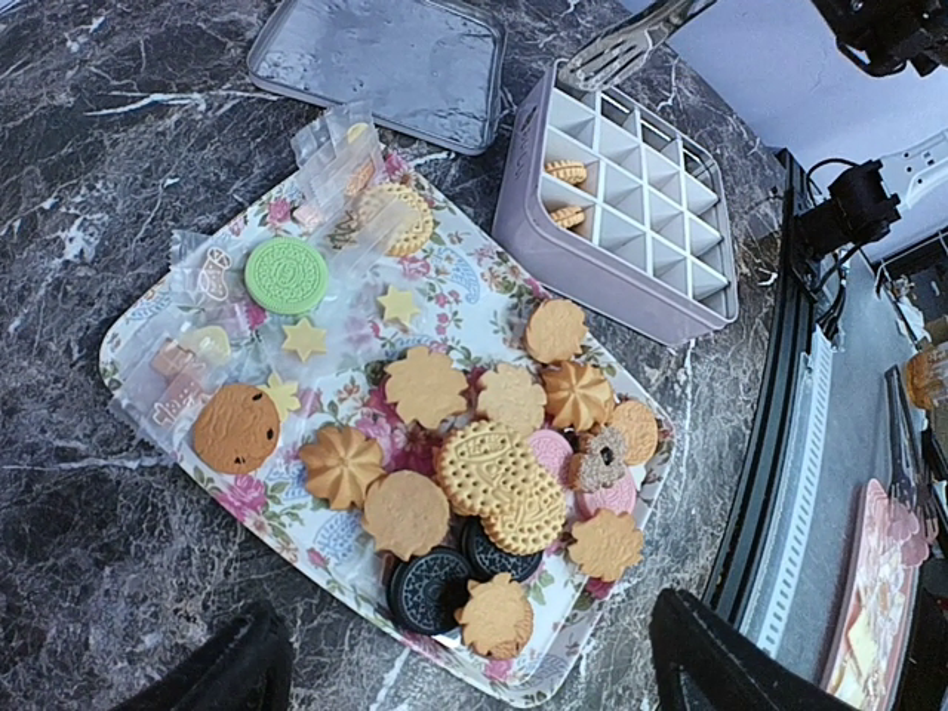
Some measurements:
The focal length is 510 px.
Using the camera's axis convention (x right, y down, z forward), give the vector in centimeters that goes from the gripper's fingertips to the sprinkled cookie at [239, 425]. -10.5, -2.3, 12.6
